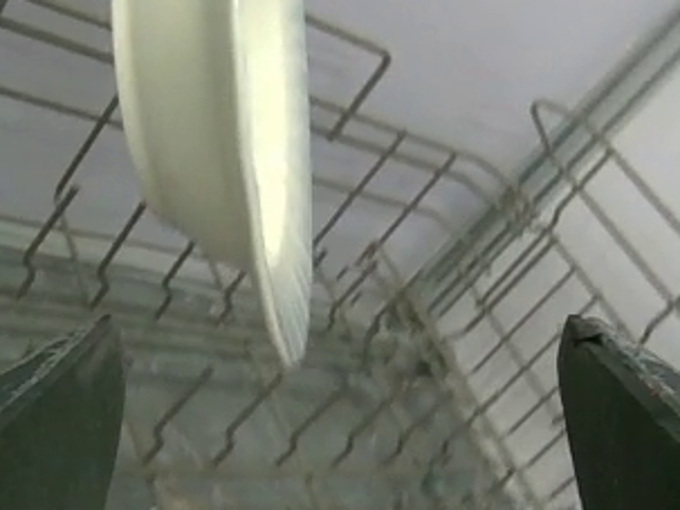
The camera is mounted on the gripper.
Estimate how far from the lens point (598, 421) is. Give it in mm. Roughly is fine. 125 mm
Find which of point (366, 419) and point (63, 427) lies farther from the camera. point (366, 419)
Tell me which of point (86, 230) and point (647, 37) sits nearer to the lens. point (86, 230)
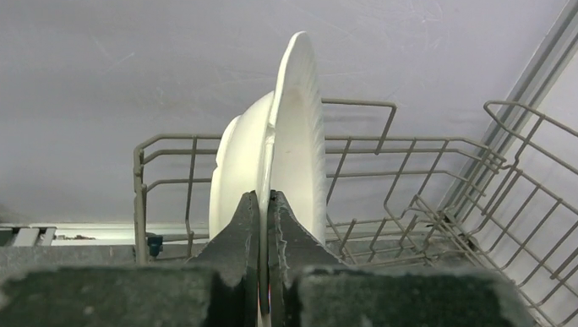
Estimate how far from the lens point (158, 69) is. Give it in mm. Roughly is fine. 405 mm
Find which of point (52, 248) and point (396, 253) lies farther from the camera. point (396, 253)
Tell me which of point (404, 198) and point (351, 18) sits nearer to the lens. point (351, 18)
